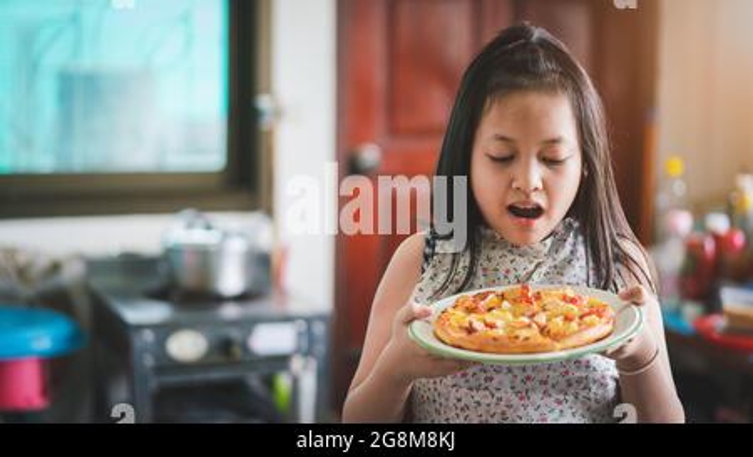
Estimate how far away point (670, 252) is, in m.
3.72
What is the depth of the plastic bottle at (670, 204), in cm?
368.7
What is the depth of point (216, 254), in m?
3.27
